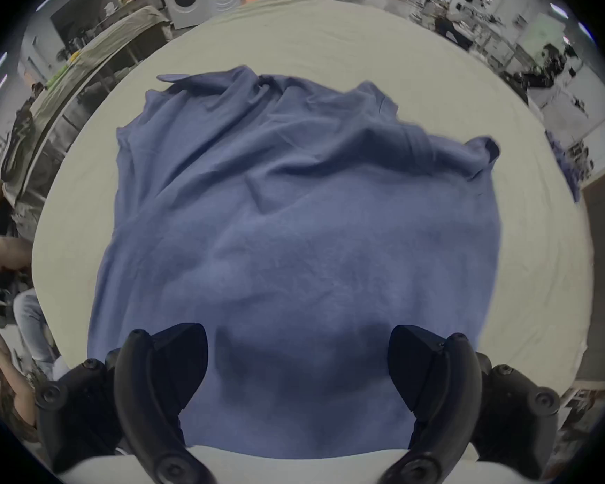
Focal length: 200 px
Of the spot at pixel (x=258, y=407) and the spot at pixel (x=186, y=99), is the latter farther from the camera? Reply YES or NO.
YES

How far is the spot at pixel (x=161, y=245) from me, looking through this camera? Answer in inches. Reply in plain English.
The camera's distance to the spot at pixel (x=161, y=245) comes out to 4.6 inches.

distance from camera to the spot at pixel (x=165, y=176)? Answer in inches. Reply in plain English.
The picture puts the spot at pixel (x=165, y=176) at a depth of 4.9 inches.

From this vantage point, how far off is the spot at pixel (x=351, y=190)? Answer in inches. Reply in plain English.
The scene depth at the spot at pixel (x=351, y=190) is 5.1 inches.

what depth is the spot at pixel (x=407, y=232) at
Answer in inches. Reply in plain English.
The z-distance from the camera to the spot at pixel (x=407, y=232) is 4.9 inches.

Judging from the image, how far is the spot at pixel (x=407, y=232) from the spot at pixel (x=351, y=190)? Answer in inches. Reply in plain English.
Between the spot at pixel (x=407, y=232) and the spot at pixel (x=351, y=190), the distance is 2.0 inches.

Find the real distance, not the image one, between the spot at pixel (x=186, y=99) and the spot at pixel (x=237, y=138). Answer in inches. Reply in plain English.
Straight-line distance, the spot at pixel (x=186, y=99) to the spot at pixel (x=237, y=138): 3.5 inches.

How far does the camera sit from the spot at pixel (x=237, y=138)? Answer in inches. Reply in plain English.
Relative to the camera, the spot at pixel (x=237, y=138) sits at a depth of 5.1 inches.

